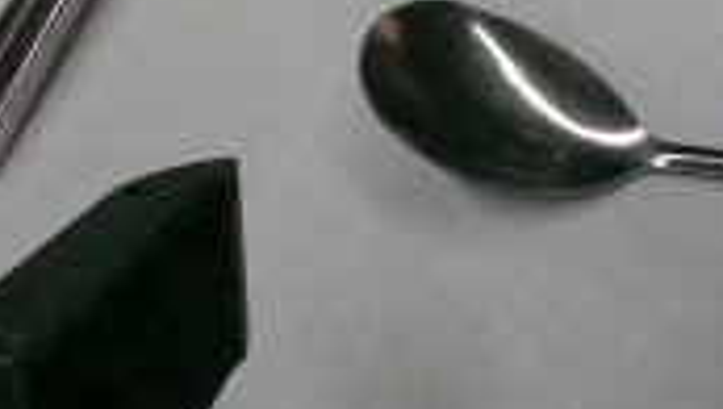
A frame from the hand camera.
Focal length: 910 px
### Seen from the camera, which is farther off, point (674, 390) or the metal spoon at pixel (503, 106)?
The metal spoon at pixel (503, 106)

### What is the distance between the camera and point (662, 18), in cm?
16.5 cm

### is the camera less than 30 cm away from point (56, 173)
Yes

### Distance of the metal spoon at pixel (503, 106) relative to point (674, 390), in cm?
5.3 cm

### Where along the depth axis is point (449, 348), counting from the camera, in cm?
14.0 cm

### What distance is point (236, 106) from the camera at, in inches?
7.1 in

